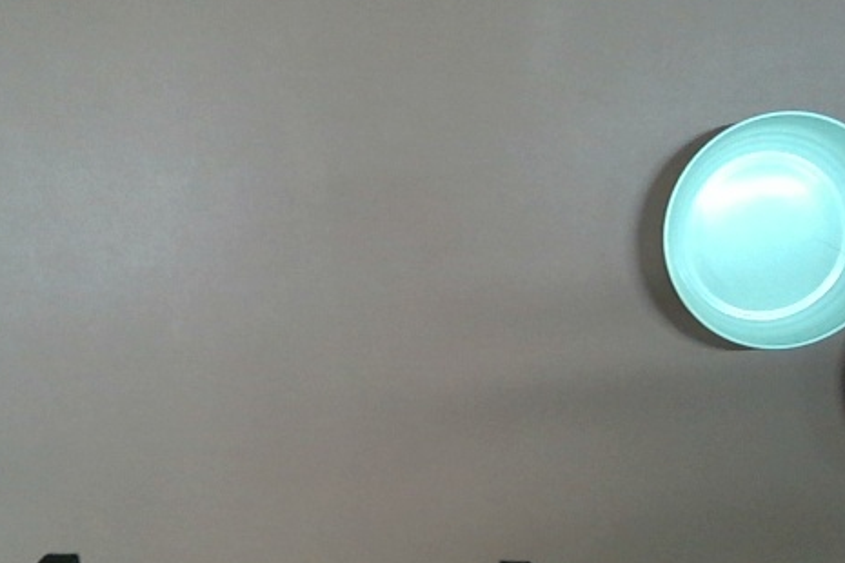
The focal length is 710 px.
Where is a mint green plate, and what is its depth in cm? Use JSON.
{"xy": [784, 220], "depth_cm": 60.4}
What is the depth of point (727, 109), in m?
0.601
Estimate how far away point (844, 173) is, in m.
0.591
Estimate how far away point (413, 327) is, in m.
0.626
